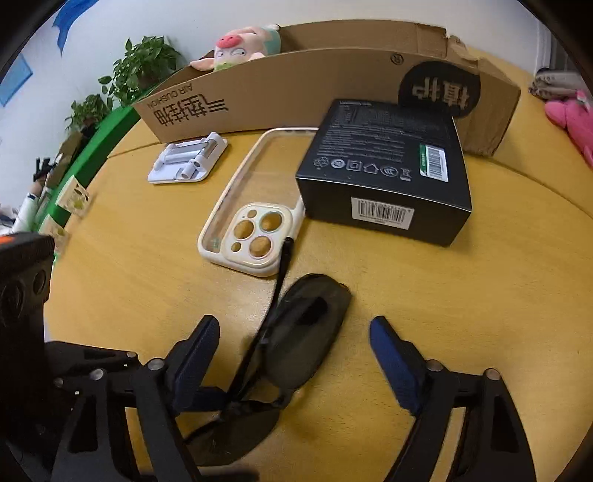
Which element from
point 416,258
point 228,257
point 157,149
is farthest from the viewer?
point 157,149

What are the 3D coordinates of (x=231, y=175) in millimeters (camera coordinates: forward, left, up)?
(205, 60, 78)

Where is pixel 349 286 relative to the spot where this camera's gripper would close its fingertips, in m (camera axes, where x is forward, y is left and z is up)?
(0.004, -0.033, 0.019)

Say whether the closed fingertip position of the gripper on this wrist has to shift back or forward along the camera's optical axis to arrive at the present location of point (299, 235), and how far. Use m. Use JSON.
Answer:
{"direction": "forward", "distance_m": 0.027}

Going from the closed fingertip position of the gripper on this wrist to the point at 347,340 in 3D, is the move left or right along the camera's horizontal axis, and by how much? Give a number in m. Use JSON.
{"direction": "right", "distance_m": 0.029}

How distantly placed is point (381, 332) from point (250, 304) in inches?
3.29

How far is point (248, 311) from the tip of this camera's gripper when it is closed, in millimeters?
32

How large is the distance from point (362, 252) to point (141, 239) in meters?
0.22

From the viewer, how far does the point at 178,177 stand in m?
0.21

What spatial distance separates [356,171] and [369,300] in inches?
2.89

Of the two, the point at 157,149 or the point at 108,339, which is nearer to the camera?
the point at 108,339

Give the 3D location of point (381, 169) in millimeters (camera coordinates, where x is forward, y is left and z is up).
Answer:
(110, -47, 46)

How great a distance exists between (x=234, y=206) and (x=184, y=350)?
0.427ft

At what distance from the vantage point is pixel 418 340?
0.11 meters

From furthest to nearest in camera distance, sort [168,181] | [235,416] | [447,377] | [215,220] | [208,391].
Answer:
[168,181], [215,220], [208,391], [235,416], [447,377]

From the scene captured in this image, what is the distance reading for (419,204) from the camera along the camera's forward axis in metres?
0.10

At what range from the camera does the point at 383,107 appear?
0.444ft

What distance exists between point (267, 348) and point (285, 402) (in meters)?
0.04

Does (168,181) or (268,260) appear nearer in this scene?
(268,260)

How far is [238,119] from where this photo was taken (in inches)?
8.34

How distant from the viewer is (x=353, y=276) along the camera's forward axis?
0.14 m

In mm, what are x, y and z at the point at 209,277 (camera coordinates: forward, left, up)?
(161, 62, -16)

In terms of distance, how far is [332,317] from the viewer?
106mm

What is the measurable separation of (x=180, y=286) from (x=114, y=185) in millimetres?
308

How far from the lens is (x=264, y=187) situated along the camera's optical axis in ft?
0.60

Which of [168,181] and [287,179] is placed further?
[168,181]

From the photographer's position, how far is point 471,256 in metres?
0.12
